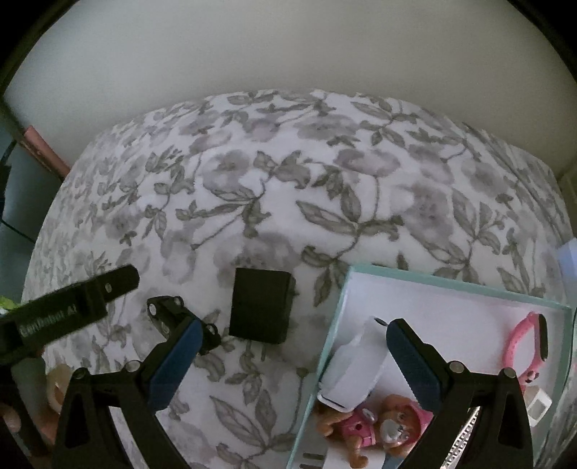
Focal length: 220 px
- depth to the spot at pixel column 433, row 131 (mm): 216
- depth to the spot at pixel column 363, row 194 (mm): 188
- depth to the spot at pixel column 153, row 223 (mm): 227
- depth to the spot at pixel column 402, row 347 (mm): 84
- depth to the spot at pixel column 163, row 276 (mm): 199
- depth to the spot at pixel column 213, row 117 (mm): 290
